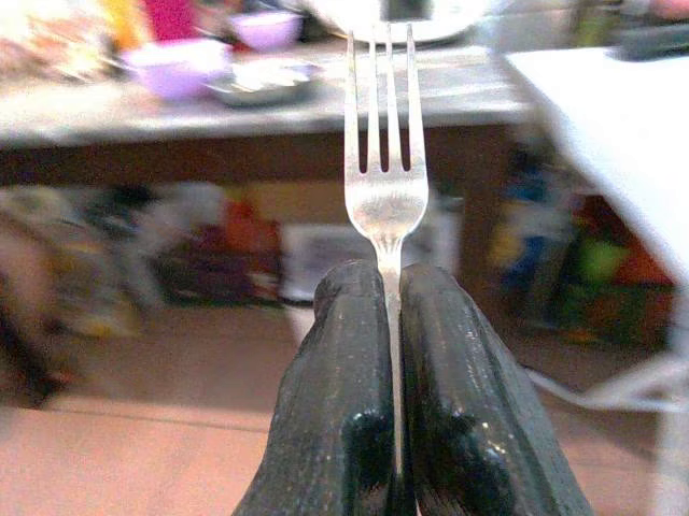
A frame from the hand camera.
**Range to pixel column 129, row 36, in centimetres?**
Roughly 87.3 centimetres from the viewpoint.

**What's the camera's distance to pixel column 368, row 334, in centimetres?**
6.8 centimetres.

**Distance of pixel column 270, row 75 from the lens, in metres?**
The camera is 0.632 metres from pixel column 270, row 75.

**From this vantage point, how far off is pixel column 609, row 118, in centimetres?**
Around 42.4 centimetres.

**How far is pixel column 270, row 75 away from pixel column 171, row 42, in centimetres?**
My estimate is 32.1 centimetres.

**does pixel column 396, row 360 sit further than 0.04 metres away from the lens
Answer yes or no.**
yes

